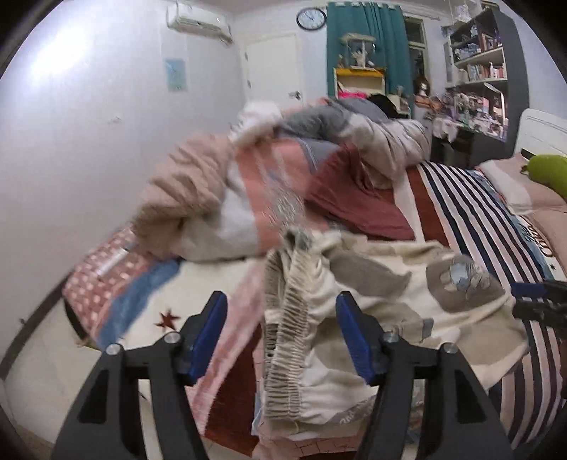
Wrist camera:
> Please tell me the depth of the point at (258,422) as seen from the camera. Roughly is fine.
18 centimetres
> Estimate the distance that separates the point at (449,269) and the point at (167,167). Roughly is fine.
52 centimetres
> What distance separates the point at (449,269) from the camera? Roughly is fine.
18 centimetres
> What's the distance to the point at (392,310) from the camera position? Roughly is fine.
16 centimetres
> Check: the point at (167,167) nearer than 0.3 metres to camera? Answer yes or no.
no
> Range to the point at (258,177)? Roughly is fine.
45 centimetres
